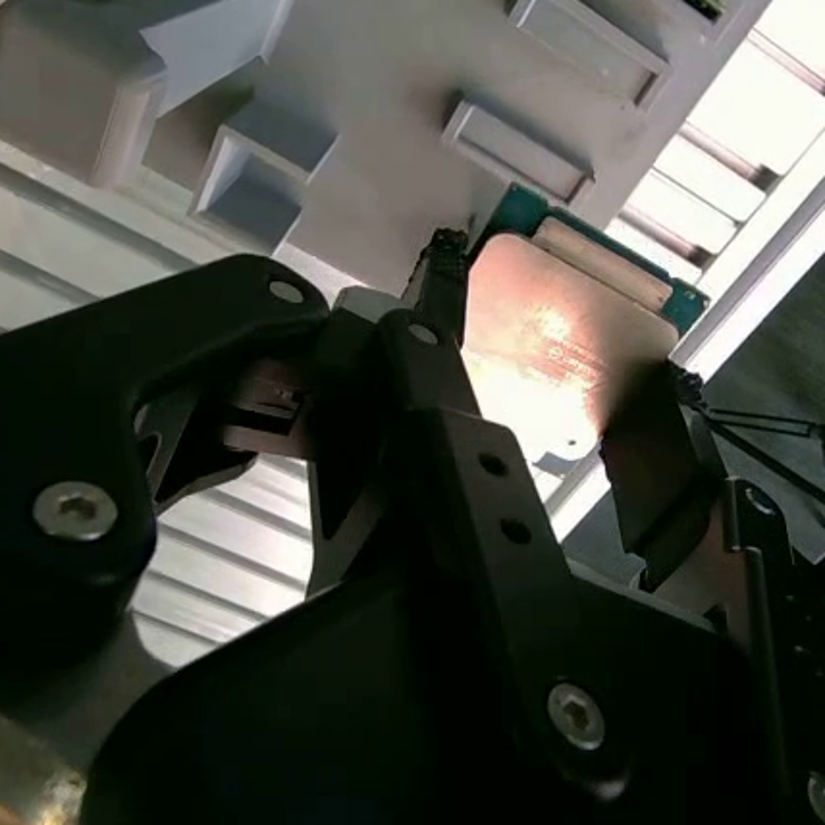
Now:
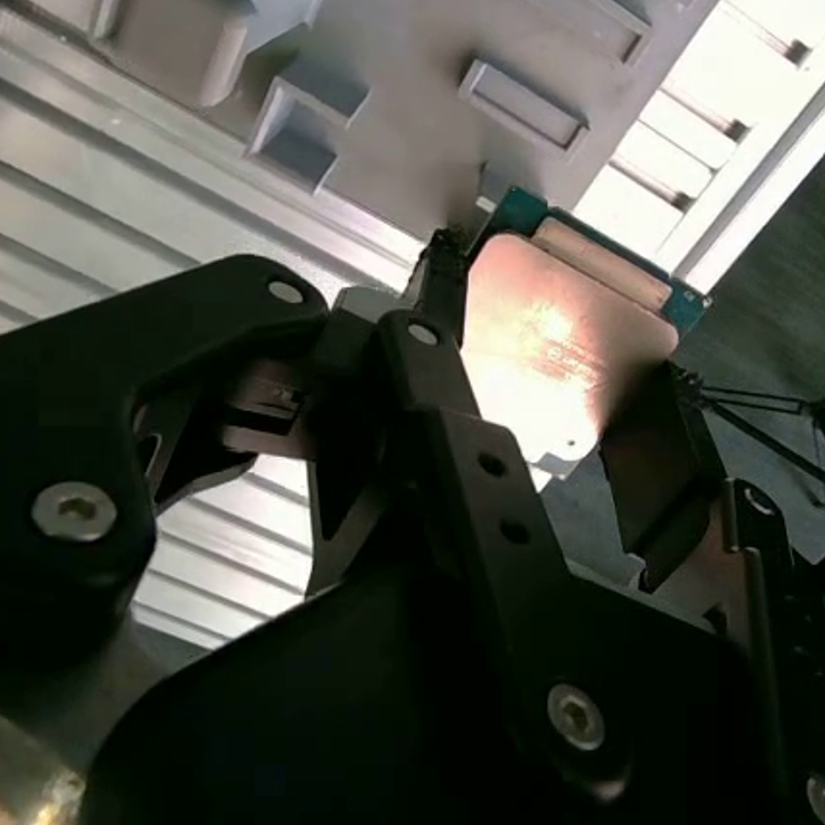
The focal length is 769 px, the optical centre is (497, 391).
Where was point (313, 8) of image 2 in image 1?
[269, 40]
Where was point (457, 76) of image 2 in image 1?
[440, 120]
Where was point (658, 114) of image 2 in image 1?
[675, 161]
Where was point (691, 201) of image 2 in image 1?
[711, 257]
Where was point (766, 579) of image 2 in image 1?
on the gripper
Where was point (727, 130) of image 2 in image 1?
[754, 177]
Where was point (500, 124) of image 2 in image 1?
[491, 173]
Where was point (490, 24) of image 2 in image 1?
[479, 61]
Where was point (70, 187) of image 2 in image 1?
[0, 241]
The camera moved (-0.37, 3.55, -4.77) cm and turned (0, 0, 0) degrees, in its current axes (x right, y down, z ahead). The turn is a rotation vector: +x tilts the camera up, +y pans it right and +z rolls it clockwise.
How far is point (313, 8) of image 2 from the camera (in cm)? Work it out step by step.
In image 1: (269, 40)
Lens distortion: small
With the camera's turn undone = (269, 40) rotated by (0, 0, 0) degrees = (269, 40)
Disparity in x = 269 - 313 = -44 px
Pixels from centre = 269 - 497 = -228 px
Depth = (focal length * move right - pixels from centre * move ahead) / disparity = (769 * (-0.37) - (-228) * (-4.77)) / (-44) = (-284.53 - 1087.56) / (-44) = -1372.09 / (-44) = 31.2 cm
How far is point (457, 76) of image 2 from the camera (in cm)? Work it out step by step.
In image 1: (440, 120)
Lens distortion: small
With the camera's turn undone = (440, 120) rotated by (0, 0, 0) degrees = (440, 120)
Disparity in y = 120 - 76 = 44 px
Pixels from centre = 120 - 391 = -271 px
Depth = (focal length * move down - pixels from centre * move ahead) / disparity = (769 * 3.55 - (-271) * (-4.77)) / 44 = (2729.95 - 1292.67) / 44 = 1437.28 / 44 = 32.7 cm
